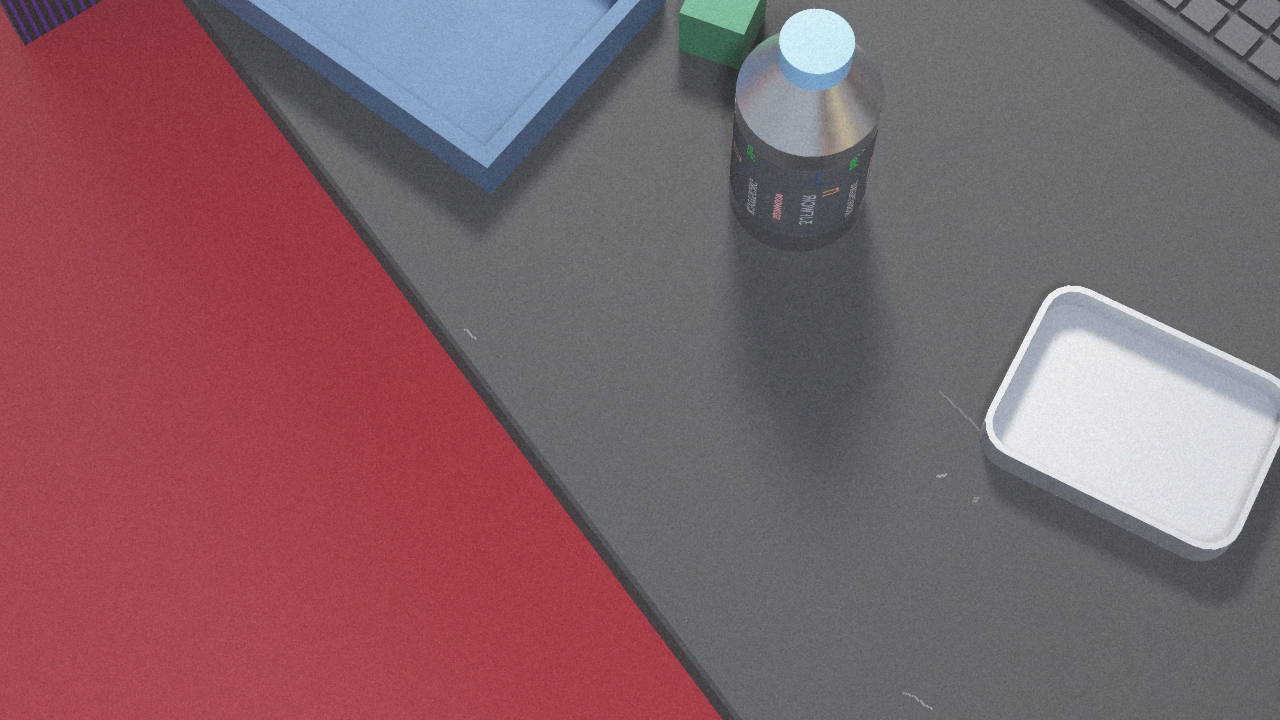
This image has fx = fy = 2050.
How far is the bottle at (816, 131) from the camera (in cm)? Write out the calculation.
Physical size: about 5.9 cm
Edges: (734, 116), (874, 143)
Size in pixels = sqrt((874 - 734)^2 + (143 - 116)^2) = 143 px
Depth = focal length * physical size / size in pixels = 2050 * 5.9 / 143 = 84.6 cm
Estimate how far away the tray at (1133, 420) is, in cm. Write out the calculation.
Physical size: about 11.6 cm
Edges: (1012, 363), (1262, 482)
Size in pixels = sqrt((1262 - 1012)^2 + (482 - 363)^2) = 277 px
Depth = focal length * physical size / size in pixels = 2050 * 11.6 / 277 = 85.8 cm
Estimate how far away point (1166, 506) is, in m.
0.869
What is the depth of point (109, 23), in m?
2.009
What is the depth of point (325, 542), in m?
1.802
